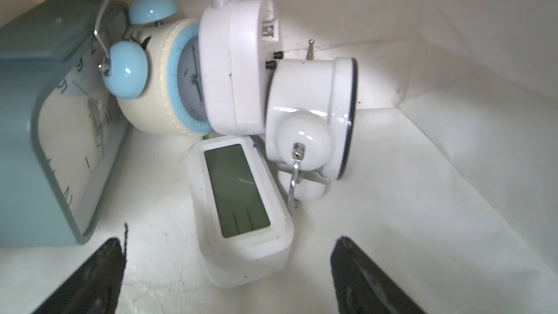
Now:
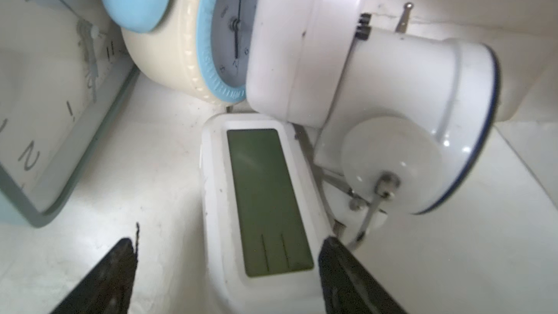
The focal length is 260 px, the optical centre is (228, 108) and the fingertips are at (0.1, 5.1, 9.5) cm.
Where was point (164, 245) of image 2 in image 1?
[171, 247]
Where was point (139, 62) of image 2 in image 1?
[133, 119]
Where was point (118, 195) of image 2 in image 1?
[131, 221]
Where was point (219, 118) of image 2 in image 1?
[197, 145]
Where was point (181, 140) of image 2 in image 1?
[173, 172]
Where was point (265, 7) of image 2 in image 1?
[204, 65]
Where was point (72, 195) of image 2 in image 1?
[98, 224]
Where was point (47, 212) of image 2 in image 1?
[85, 234]
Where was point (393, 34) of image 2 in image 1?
[299, 61]
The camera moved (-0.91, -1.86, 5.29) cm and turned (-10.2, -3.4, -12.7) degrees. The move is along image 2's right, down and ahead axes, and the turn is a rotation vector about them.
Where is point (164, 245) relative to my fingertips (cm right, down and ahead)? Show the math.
Match in image 1: (171, 247)
Lens distortion: small
Without the rotation = (171, 247) rotated by (10.2, 3.4, 12.7) degrees = (168, 178)
Shift in y = 178 - 245 = -67 px
Pixels from centre = 178 - 108 = 70 px
Depth = (focal length × move down - pixels from centre × move ahead) / shift = (260 × (-1.86) - 70 × 5.29) / (-67) = (-483.6 - 370.3) / (-67) = -853.9 / (-67) = 12.7 cm
Right of the camera ≈ -3.1 cm
Down from the camera ≈ 6.2 cm
Offset = (right, down, depth) - fingertips = (-3.1, 6.2, 12.7) - (0.1, 5.1, 9.5) = (-3.2, 1.1, 3.2) cm
Between the fingers? no
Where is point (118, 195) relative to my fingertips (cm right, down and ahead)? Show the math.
Match in image 1: (131, 221)
Lens distortion: small, but non-square pixels can throw off triangulation
Depth ≈ 12.8 cm
Right of the camera ≈ -5.4 cm
Down from the camera ≈ 4.0 cm
Offset = (right, down, depth) - fingertips = (-5.4, 4.0, 12.8) - (0.1, 5.1, 9.5) = (-5.5, -1.1, 3.3) cm
Between the fingers? no
